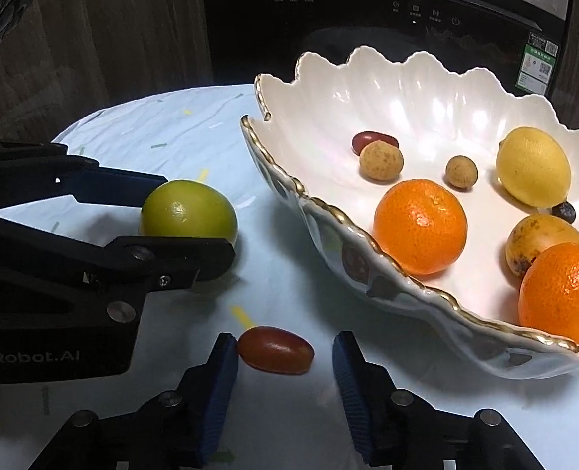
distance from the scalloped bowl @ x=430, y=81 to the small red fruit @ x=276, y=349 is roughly 26 cm
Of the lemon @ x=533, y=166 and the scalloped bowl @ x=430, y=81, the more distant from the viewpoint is the scalloped bowl.
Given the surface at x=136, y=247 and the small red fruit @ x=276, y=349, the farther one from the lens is the small red fruit @ x=276, y=349.
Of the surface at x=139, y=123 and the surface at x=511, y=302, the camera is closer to the surface at x=511, y=302.
